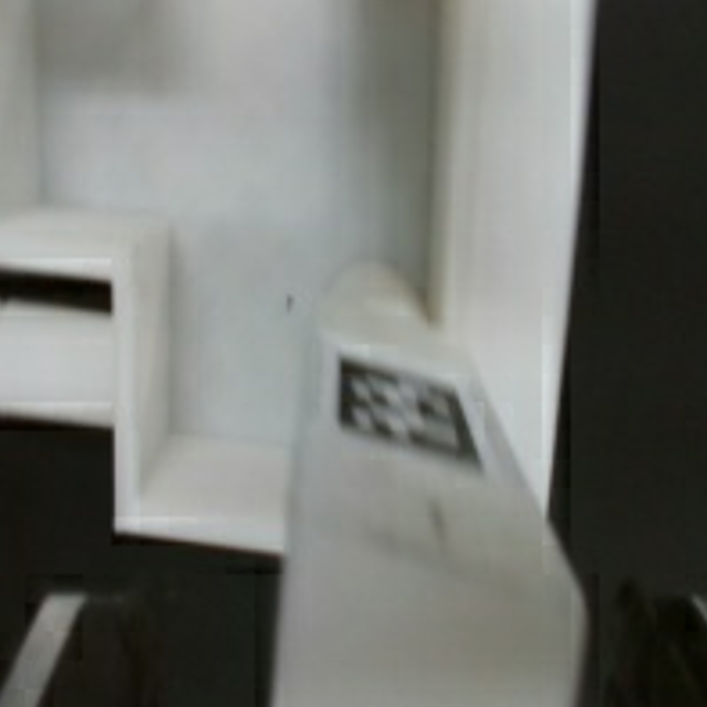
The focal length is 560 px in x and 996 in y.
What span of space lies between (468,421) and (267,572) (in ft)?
0.265

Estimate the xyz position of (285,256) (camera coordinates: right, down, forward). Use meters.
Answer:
(-0.017, -0.014, 0.140)

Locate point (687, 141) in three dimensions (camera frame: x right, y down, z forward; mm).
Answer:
(81, -29, 138)

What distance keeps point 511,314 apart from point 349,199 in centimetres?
4.3

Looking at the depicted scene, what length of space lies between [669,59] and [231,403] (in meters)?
0.116

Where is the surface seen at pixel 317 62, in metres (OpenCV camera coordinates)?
(-0.009, -0.039, 0.134)

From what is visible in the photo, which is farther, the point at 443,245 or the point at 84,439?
the point at 84,439

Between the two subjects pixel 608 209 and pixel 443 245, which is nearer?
pixel 443 245

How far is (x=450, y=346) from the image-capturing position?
0.115 meters

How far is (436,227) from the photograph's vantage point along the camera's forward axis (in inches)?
5.13

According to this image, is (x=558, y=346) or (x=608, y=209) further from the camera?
(x=608, y=209)

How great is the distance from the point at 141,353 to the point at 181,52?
42mm

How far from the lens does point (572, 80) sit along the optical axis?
108 millimetres

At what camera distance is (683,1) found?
133 mm

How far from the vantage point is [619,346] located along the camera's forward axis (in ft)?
0.477

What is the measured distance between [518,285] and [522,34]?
0.090 ft

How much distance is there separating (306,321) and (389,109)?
0.117 feet

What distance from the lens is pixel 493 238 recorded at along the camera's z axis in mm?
114

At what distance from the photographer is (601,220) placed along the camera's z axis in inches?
5.53

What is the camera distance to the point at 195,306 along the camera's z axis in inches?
5.59

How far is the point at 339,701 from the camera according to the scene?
60 mm
